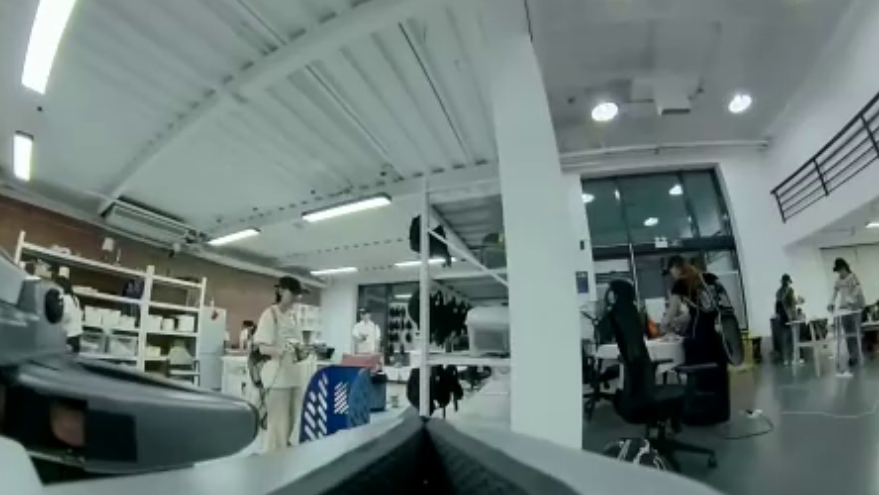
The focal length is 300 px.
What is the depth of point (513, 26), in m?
1.31
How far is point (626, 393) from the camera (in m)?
1.49
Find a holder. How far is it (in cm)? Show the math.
Location: (327, 400)
Edge pixels: (303, 402), (371, 402)
Size in the image = 371 − 303 = 68 px
Physical size ≈ 12.5 cm
Depth = focal length × physical size / size in the image = 300 × 12.5 / 68 = 55.1 cm
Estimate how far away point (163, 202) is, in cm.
351.1
